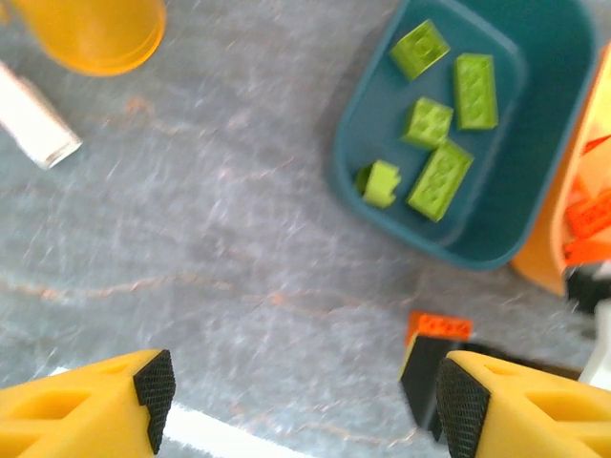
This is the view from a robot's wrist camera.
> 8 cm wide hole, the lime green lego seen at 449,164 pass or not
Yes
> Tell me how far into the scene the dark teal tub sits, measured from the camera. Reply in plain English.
Looks like 33.4 cm.
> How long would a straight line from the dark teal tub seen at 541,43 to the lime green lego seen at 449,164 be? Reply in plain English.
They're about 14.3 cm apart.
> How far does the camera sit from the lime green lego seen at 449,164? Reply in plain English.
32.3 cm from the camera.
